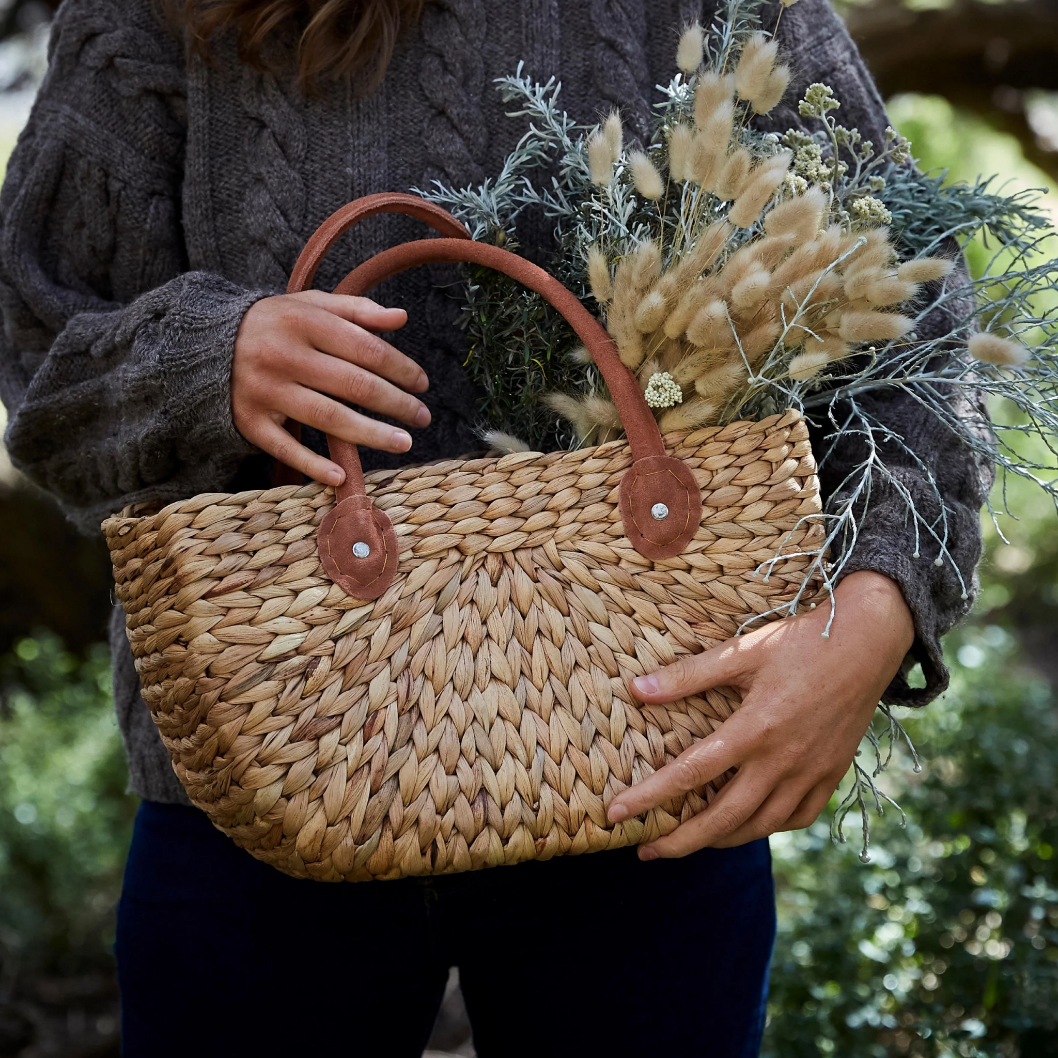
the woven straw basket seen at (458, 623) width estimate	33.0 cm
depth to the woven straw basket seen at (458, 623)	74.3 cm
